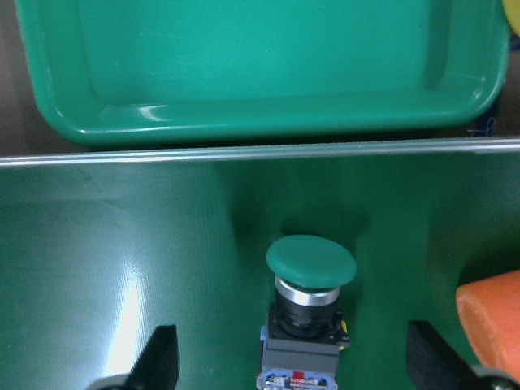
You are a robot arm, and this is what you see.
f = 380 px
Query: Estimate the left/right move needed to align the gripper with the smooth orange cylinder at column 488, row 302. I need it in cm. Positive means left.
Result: -8.2
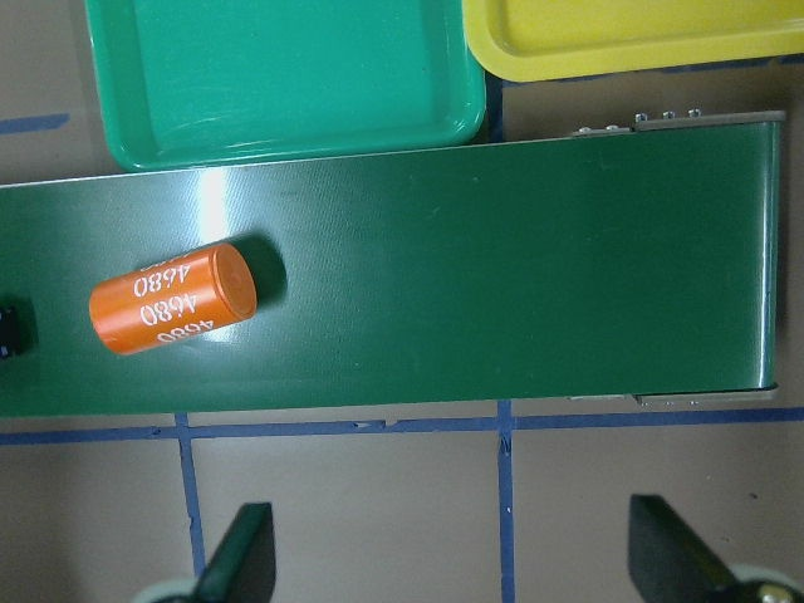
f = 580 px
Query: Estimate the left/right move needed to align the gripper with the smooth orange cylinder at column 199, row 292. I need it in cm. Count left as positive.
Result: 12.5
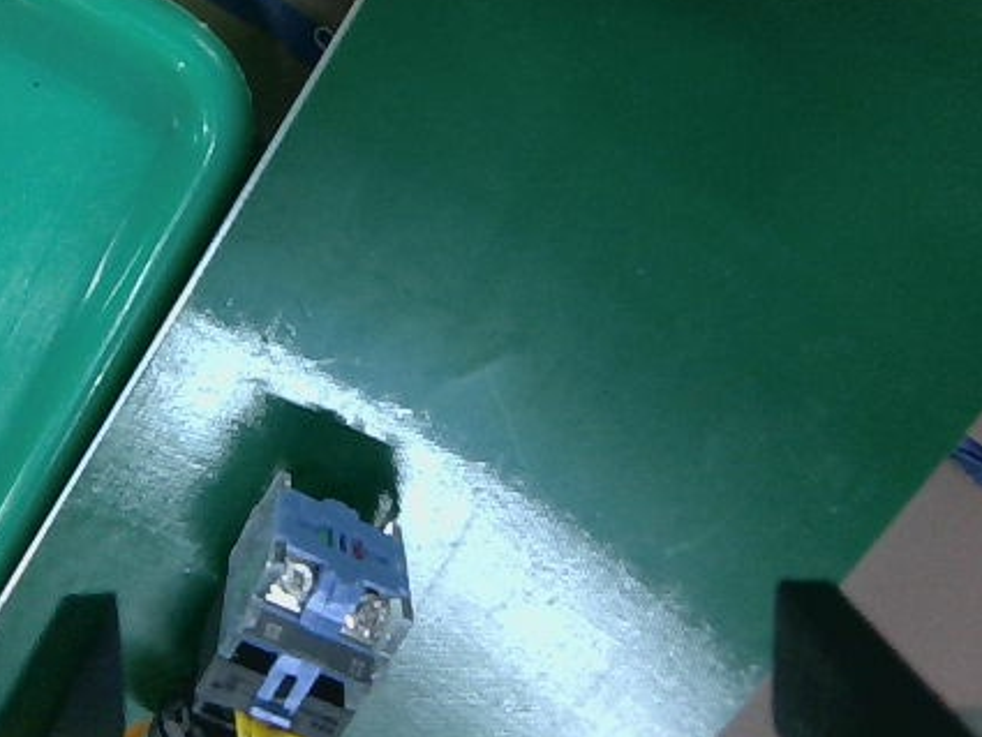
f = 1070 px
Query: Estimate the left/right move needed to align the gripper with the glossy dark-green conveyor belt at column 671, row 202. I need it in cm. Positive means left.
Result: -4.8
